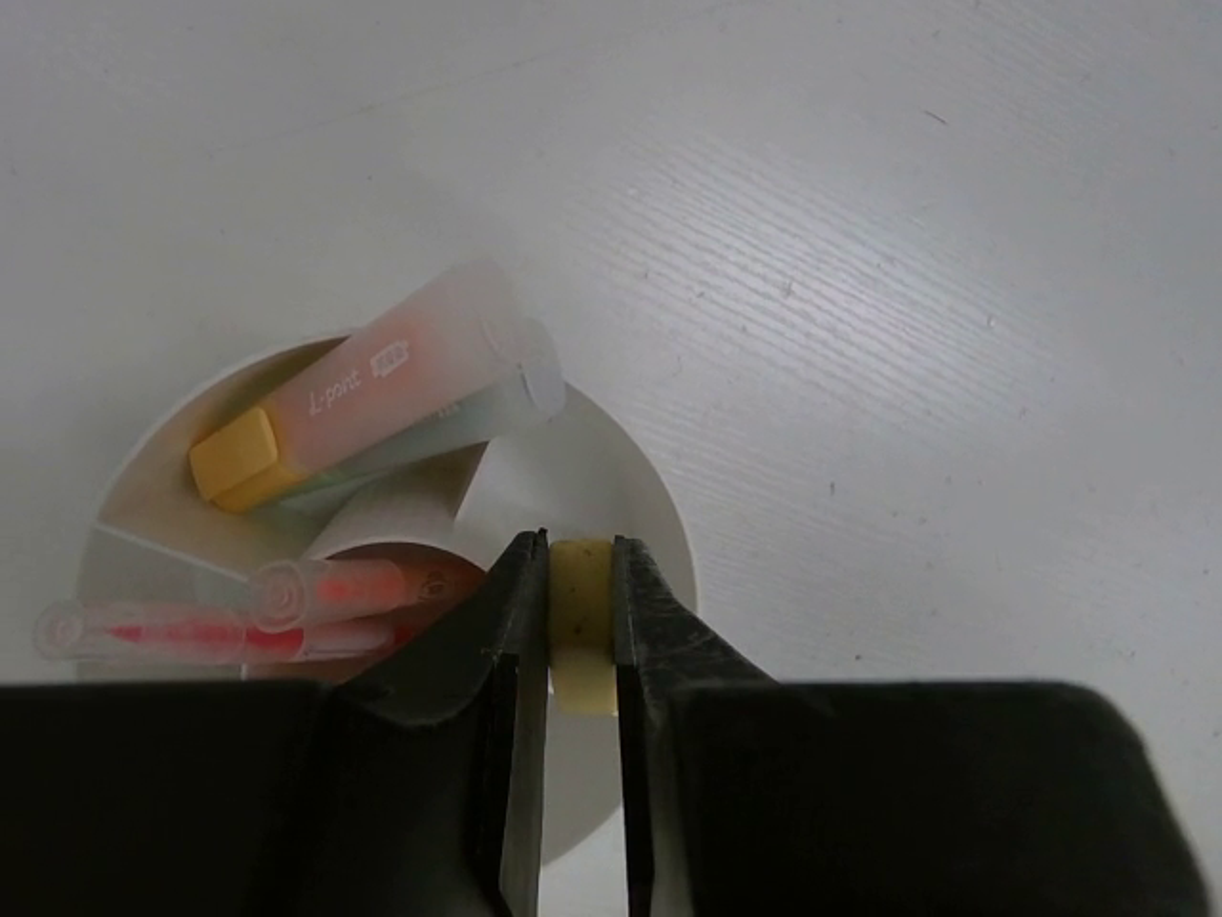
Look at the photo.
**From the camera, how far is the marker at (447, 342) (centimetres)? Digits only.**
14.5

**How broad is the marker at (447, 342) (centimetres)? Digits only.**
2.1

